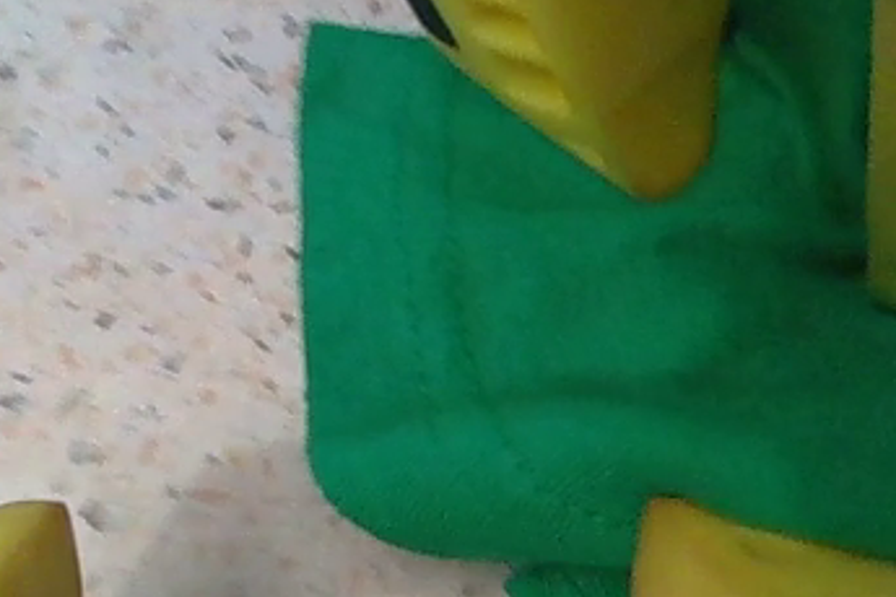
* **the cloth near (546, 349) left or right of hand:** right
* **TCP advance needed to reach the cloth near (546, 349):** 1.3 in
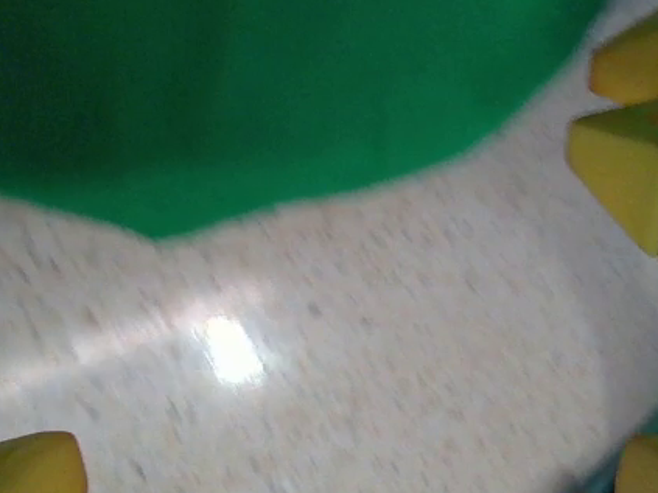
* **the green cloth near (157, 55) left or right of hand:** left
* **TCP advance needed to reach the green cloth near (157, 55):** 2.7 in
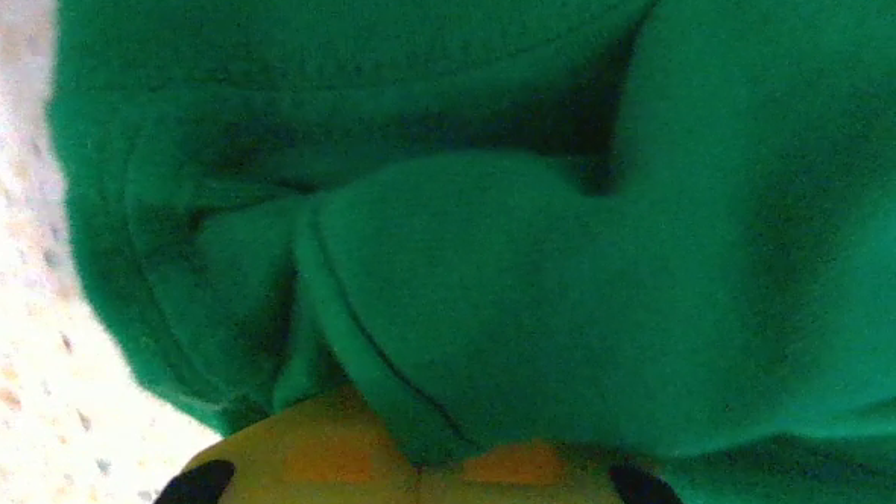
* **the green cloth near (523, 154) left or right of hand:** right
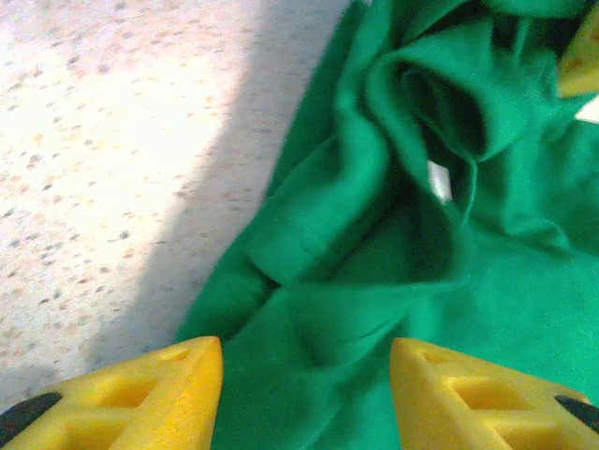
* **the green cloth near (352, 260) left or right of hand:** right
